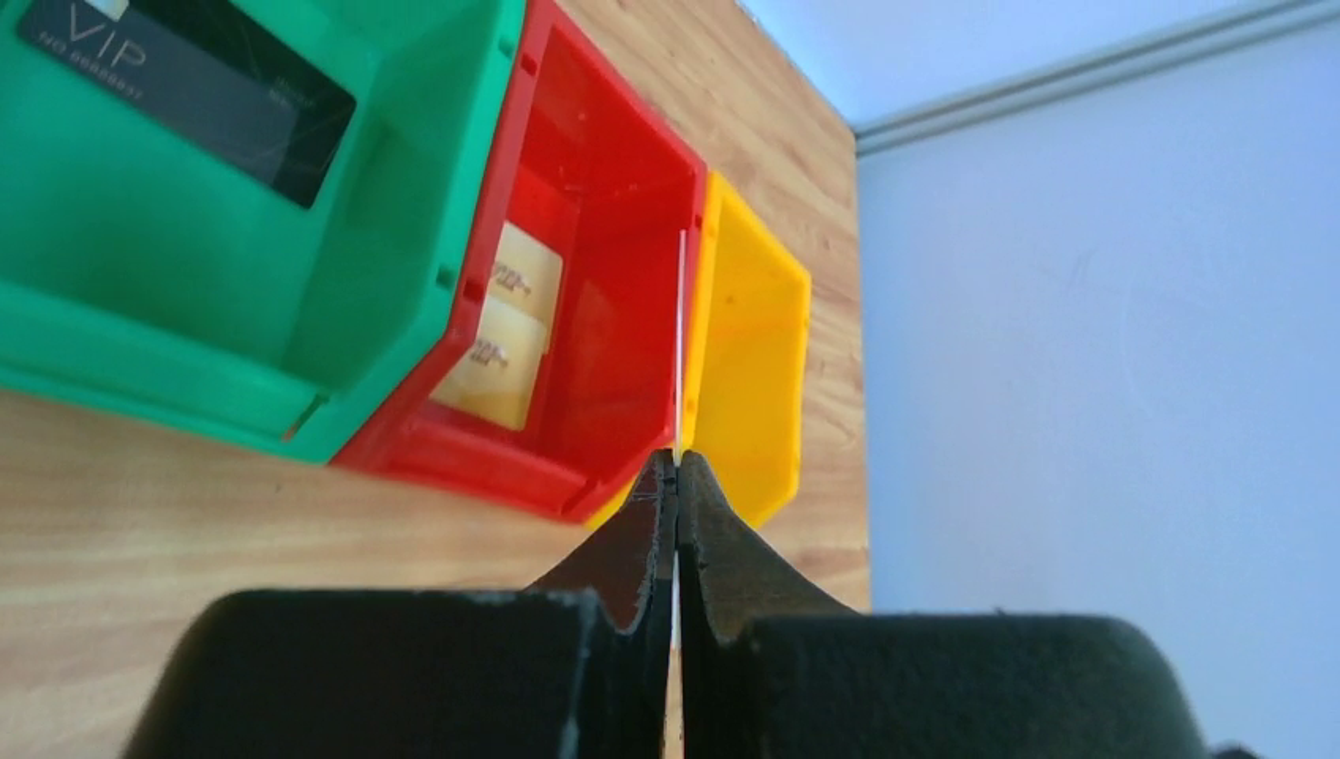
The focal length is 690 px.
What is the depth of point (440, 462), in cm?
24.4
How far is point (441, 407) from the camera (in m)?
0.29
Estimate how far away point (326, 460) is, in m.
0.22
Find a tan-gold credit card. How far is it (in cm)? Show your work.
Pixel: (485, 388)
Opposite edges: (475, 415), (518, 309)
Size in the image = √((518 - 475)² + (415 - 309)²) = 114 px
Real size ≈ 5.5 cm
Distance = focal length · real size / size in the image = 690 · 5.5 / 114 = 33.3 cm
